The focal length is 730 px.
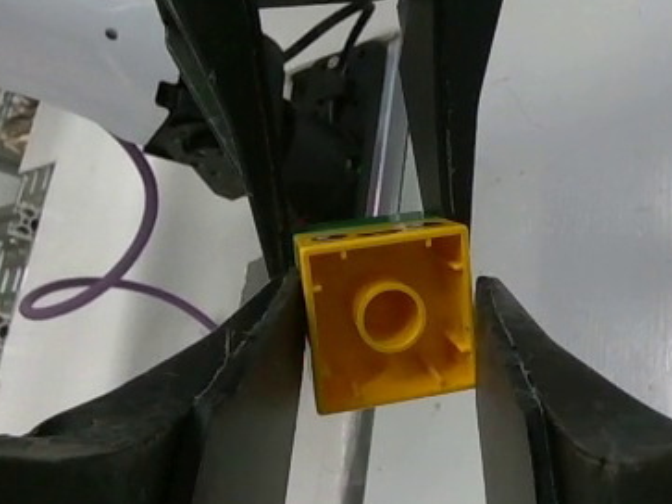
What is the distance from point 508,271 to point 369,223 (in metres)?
0.260

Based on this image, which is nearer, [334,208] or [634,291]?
[634,291]

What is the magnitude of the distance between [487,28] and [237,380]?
85 mm

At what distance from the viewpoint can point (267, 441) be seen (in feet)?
0.356

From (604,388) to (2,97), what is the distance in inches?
88.09

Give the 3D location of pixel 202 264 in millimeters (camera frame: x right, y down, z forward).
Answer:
(-107, 9, 612)

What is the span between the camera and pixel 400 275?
13.8 cm

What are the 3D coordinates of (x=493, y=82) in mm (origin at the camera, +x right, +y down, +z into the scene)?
(99, -106, 444)

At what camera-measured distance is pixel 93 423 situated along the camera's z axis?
7.9 cm

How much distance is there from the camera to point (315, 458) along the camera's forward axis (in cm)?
45.0

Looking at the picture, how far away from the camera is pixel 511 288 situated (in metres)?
0.393

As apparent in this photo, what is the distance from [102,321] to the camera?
692 mm

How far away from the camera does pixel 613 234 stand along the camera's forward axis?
0.359 m

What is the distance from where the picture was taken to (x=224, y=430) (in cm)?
8.7

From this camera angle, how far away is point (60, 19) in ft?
1.193

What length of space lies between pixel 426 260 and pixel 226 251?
468 mm

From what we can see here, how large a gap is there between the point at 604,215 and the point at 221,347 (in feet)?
0.998

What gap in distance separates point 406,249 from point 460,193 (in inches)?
0.91

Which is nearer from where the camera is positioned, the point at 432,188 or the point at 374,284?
the point at 374,284

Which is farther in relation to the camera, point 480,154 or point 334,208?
point 334,208

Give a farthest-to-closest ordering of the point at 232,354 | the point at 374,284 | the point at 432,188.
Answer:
the point at 432,188, the point at 374,284, the point at 232,354

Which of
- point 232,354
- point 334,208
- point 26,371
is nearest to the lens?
point 232,354

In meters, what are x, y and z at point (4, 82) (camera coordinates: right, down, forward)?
(-0.161, -0.084, 0.369)
